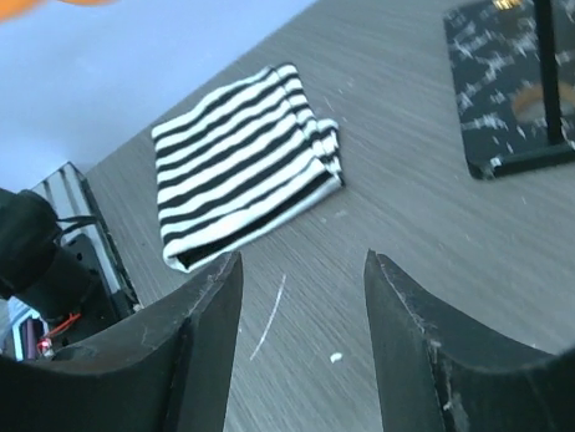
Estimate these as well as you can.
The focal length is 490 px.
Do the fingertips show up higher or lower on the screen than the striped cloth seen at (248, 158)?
lower

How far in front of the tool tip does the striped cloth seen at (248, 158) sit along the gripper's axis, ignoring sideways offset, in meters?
0.309 m

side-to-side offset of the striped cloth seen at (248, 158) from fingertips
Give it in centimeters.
6.6 cm to the left

